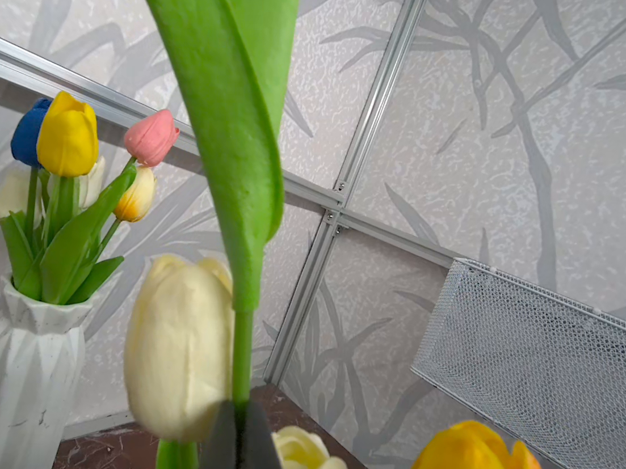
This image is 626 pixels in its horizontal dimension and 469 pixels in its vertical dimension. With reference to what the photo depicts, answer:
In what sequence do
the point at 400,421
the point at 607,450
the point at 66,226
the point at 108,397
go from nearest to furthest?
the point at 66,226 < the point at 108,397 < the point at 607,450 < the point at 400,421

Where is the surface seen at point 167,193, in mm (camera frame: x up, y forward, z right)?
(53, 501, -205)

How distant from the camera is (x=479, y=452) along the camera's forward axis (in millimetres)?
108

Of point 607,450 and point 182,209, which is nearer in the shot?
point 182,209

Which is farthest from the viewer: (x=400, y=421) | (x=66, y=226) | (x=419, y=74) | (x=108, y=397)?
(x=419, y=74)

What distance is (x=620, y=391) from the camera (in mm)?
607

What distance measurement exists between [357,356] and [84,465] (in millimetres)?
513

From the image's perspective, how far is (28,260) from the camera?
0.771ft

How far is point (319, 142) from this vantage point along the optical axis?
741mm

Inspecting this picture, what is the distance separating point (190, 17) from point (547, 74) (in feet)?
2.56

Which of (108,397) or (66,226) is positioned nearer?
(66,226)

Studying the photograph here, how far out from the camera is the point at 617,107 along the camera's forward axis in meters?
0.66

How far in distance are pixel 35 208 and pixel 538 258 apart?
2.306 feet

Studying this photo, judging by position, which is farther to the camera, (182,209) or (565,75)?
(565,75)

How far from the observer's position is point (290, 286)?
836mm

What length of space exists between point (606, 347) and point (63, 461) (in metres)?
0.71

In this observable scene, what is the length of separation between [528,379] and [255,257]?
0.69 metres

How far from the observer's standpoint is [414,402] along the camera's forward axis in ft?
2.44

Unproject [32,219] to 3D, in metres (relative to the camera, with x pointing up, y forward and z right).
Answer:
(0.009, 0.237, -0.197)

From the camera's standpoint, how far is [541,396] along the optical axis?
65.0cm

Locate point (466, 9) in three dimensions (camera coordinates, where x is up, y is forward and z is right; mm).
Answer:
(406, 772, 284)

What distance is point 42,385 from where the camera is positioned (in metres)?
0.25

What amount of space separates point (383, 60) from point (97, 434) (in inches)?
31.44
